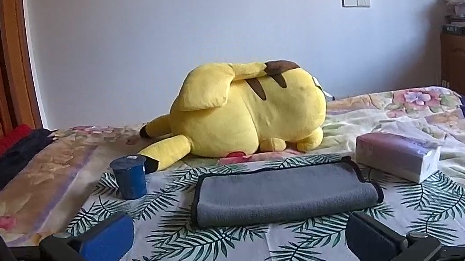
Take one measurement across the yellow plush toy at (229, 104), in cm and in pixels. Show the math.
Physical span ≈ 20.2 cm
Opposite edges: (224, 63), (236, 151)
Span in pixels = √((236 - 224)² + (151 - 63)²) = 89 px
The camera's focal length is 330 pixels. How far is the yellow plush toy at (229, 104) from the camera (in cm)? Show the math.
Depth = focal length × physical span / span in pixels = 330 × 20.2 / 89 = 74.9 cm
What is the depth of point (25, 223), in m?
0.47
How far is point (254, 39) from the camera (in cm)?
162.4
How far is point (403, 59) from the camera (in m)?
1.67
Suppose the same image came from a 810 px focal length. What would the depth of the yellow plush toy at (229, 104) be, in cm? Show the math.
Depth = focal length × physical span / span in pixels = 810 × 20.2 / 89 = 183.8 cm
